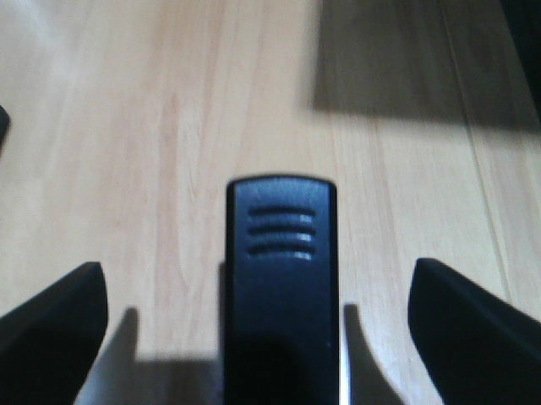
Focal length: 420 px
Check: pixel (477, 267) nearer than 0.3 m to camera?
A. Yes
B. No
A
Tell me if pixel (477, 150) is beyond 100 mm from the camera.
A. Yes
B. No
A
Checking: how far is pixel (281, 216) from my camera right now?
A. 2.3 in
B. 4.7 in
B
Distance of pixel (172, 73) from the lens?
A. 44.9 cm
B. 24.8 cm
B
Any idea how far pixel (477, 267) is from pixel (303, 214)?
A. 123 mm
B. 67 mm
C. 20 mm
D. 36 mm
A
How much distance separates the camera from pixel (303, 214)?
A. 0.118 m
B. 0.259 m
A
